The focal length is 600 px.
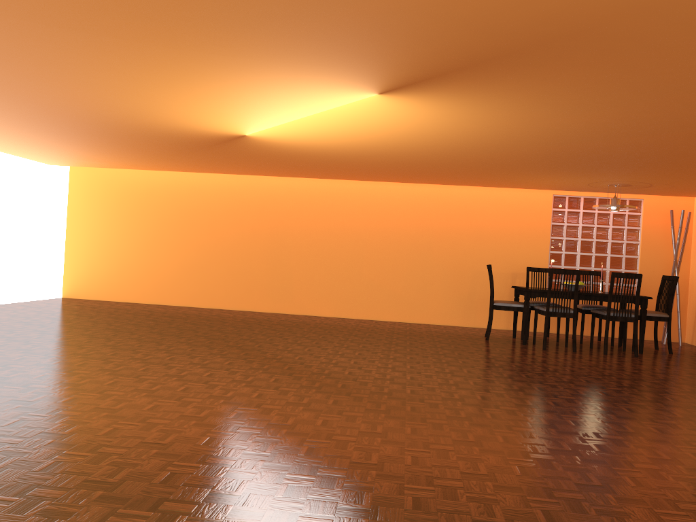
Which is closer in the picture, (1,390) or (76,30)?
(76,30)

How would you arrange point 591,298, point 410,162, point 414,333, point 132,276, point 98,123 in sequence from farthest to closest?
point 132,276
point 414,333
point 591,298
point 410,162
point 98,123

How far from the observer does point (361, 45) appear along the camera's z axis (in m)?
2.64

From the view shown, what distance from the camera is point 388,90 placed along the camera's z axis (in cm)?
330

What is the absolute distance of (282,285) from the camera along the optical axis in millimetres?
7803

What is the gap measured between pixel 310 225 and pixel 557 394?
4.53 meters

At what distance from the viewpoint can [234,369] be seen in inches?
157

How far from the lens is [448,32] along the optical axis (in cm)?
242

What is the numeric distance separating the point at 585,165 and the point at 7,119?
15.8 feet

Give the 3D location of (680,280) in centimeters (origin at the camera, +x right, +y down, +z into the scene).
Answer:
(404, 24, 732)

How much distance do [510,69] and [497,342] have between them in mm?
3916

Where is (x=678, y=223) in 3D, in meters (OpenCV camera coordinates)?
(4.01, -0.45, 7.32)

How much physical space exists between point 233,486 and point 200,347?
2.86 meters

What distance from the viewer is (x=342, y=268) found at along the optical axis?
304 inches

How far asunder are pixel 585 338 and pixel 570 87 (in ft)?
15.5

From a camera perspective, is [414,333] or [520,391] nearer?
[520,391]

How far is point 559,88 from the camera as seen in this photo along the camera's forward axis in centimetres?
307

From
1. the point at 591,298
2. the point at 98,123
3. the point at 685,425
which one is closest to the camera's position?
the point at 685,425

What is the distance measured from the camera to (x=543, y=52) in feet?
8.46

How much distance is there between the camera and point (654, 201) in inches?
289

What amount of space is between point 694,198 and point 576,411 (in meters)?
5.13

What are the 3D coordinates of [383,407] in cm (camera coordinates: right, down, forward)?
(19, 78, 321)

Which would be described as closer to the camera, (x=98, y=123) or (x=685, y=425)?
(x=685, y=425)
